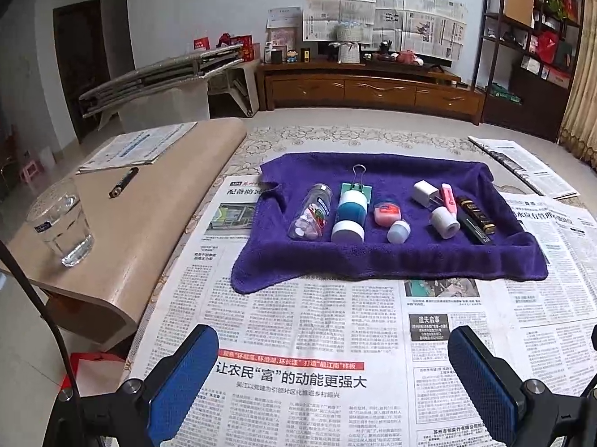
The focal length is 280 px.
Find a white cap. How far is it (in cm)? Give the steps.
Position in the image: (443, 222)
Endpoints: (434, 210), (454, 235)
Span in the image = sqrt((454 - 434)^2 + (235 - 210)^2) = 32 px
Actual span: about 3.9 cm
Distance from the camera = focal length * actual span / span in the image = 280 * 3.9 / 32 = 34.1 cm
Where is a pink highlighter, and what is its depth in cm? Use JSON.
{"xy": [448, 197], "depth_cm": 37.1}
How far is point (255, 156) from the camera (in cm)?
49.0
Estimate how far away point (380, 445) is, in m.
0.17
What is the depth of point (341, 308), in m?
0.26
